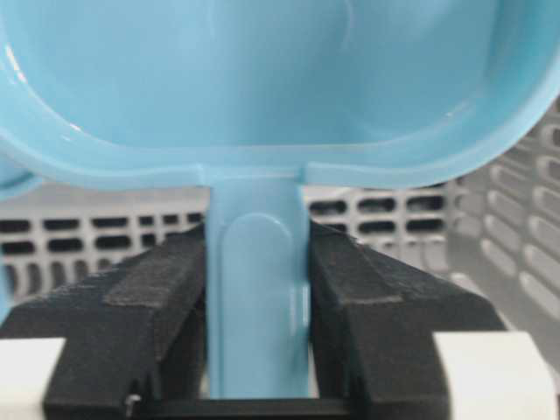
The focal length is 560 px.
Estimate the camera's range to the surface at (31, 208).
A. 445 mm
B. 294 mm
B. 294 mm
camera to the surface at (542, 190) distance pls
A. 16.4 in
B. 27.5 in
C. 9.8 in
C. 9.8 in
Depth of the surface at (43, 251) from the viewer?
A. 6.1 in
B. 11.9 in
B. 11.9 in
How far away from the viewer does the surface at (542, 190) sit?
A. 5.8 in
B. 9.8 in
B. 9.8 in
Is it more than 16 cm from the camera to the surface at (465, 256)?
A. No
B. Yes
B. Yes
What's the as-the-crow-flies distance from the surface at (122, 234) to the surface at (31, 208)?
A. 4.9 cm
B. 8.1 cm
A. 4.9 cm
